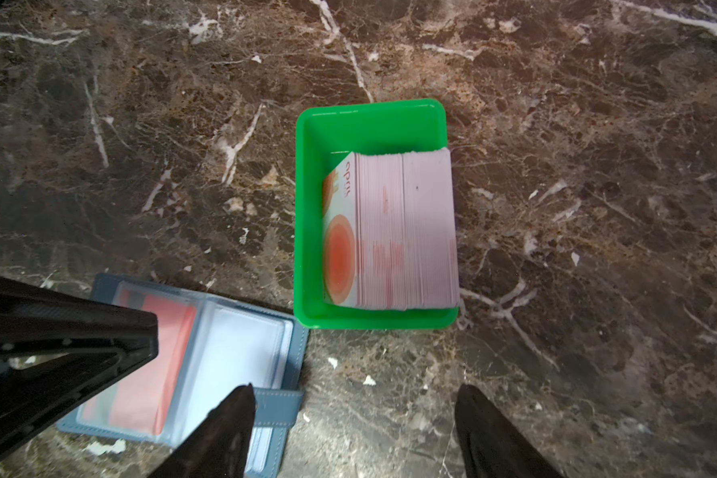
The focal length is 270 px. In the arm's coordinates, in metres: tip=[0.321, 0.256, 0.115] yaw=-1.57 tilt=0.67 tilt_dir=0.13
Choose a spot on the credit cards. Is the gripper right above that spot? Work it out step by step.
Credit cards: pixel (403, 229)
Where the gripper would land: (367, 350)
Gap right in the picture ≈ 0.023 m
Gap up in the picture ≈ 0.069 m
Picture right, in the arm's axes = (cos(yaw), sin(yaw)) = (cos(-1.57), sin(-1.57)) = (0.001, -1.000)
Picture up, in the arm's axes = (-sin(yaw), cos(yaw)) = (1.000, 0.001)
Move = gap right × picture right + gap up × picture up = 0.023 × (0.001, -1.000) + 0.069 × (1.000, 0.001) = (0.069, -0.023) m
Goal = tip + move = (0.321, 0.256) + (0.069, -0.023) = (0.390, 0.233) m
Length of the move = √(0.069² + (-0.023)²) = 0.073 m
Lined up (within 0.02 m)? 0.073 ≥ 0.02, so no
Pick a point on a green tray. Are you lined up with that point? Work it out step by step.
Green tray: pixel (371, 124)
Where the gripper would land: (367, 350)
Gap right in the picture ≈ 0.004 m
Gap up in the picture ≈ 0.142 m
Picture right, in the arm's axes = (cos(yaw), sin(yaw)) = (cos(-1.57), sin(-1.57)) = (0.001, -1.000)
Picture up, in the arm's axes = (-sin(yaw), cos(yaw)) = (1.000, 0.001)
Move = gap right × picture right + gap up × picture up = 0.004 × (0.001, -1.000) + 0.142 × (1.000, 0.001) = (0.142, -0.004) m
Goal = tip + move = (0.321, 0.256) + (0.142, -0.004) = (0.463, 0.252) m
Length of the move = √(0.142² + (-0.004)²) = 0.142 m
Lined up (within 0.02 m)? 0.142 ≥ 0.02, so no
